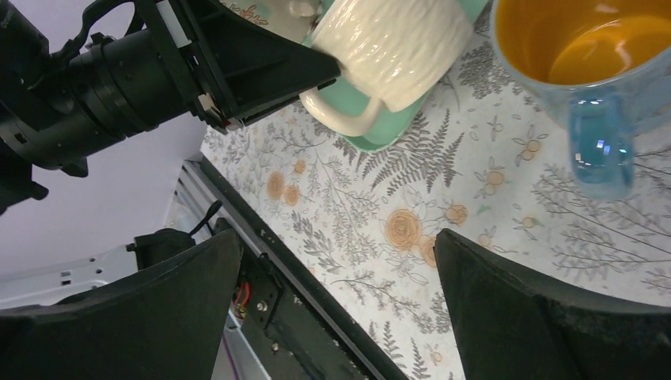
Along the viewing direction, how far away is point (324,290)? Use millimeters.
406 mm.

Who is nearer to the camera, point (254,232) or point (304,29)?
Point (304,29).

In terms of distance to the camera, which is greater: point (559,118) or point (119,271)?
Point (119,271).

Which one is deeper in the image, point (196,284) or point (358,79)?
Point (358,79).

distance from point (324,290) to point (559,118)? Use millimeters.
297 mm.

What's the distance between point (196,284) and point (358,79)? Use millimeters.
188 mm.

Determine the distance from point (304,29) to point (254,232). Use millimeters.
292 mm.

